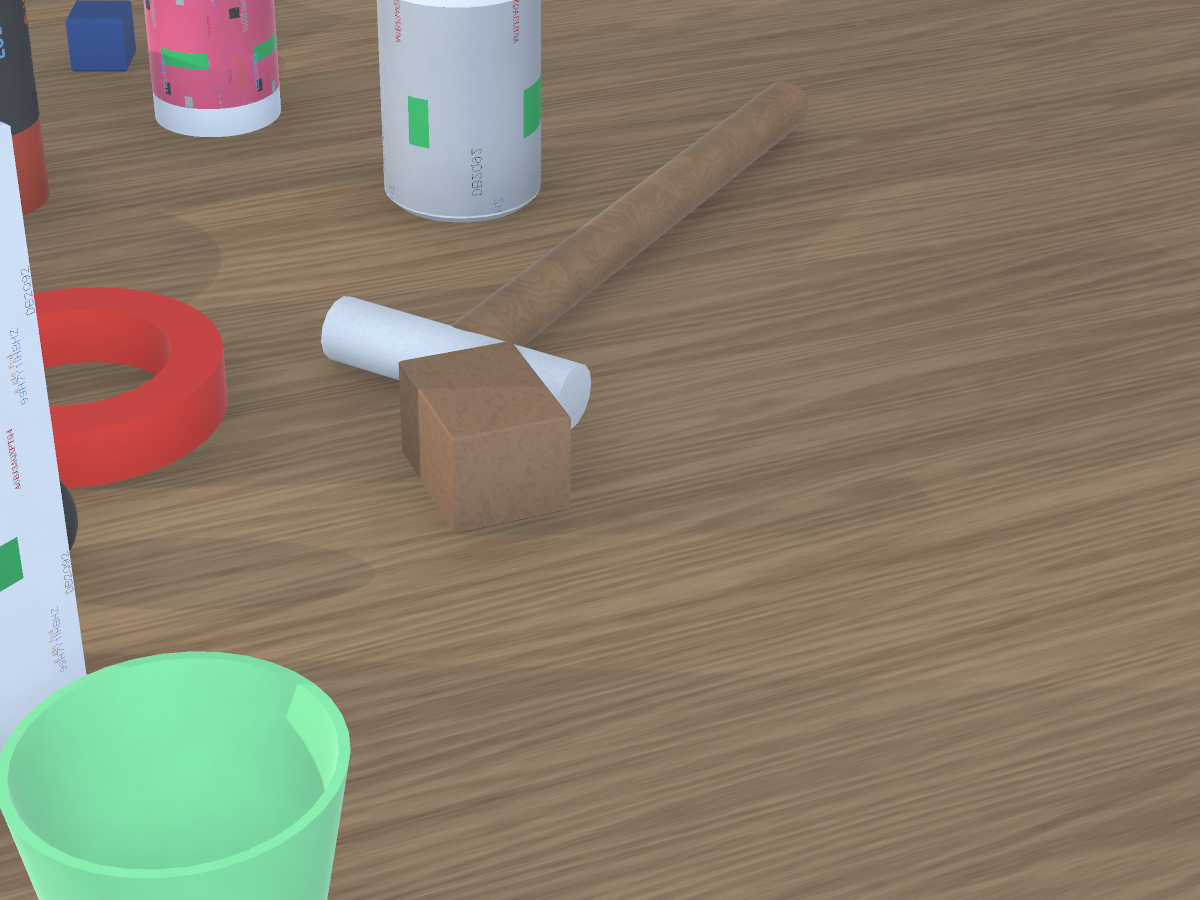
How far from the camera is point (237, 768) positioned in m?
0.586

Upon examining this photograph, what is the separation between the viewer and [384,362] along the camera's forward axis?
2.785 feet

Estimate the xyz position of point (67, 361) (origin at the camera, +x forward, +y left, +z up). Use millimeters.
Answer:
(868, 217, 36)

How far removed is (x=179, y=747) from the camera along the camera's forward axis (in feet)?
1.914

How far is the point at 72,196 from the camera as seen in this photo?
1.005 meters

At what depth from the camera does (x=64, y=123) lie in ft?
3.536

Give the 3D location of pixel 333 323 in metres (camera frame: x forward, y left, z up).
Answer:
(0.857, 0.107, 0.051)

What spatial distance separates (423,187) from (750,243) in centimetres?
15.2

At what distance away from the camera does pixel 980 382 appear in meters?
0.868

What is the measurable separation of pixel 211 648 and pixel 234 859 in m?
0.207

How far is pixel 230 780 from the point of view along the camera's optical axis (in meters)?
0.587

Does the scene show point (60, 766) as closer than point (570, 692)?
Yes

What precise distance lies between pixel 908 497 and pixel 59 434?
31.3cm

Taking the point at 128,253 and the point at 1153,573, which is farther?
the point at 128,253

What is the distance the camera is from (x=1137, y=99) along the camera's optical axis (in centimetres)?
112.7

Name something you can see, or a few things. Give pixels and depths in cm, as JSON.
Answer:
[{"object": "box", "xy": [485, 436], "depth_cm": 75.1}, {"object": "cube", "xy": [101, 35], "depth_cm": 112.6}]

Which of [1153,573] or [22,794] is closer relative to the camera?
[22,794]

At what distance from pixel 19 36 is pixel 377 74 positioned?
23.5 centimetres
